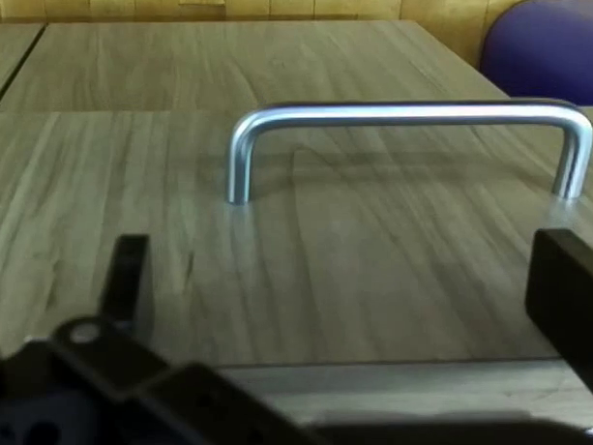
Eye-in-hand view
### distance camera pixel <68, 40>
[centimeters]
72.5 cm

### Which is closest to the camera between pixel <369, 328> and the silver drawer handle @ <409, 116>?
pixel <369, 328>

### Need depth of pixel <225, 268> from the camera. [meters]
0.175 m

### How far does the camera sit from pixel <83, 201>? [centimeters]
19.9 cm

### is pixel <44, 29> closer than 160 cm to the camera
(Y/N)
Y

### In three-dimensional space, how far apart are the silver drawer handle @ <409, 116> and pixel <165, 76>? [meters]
0.469 m

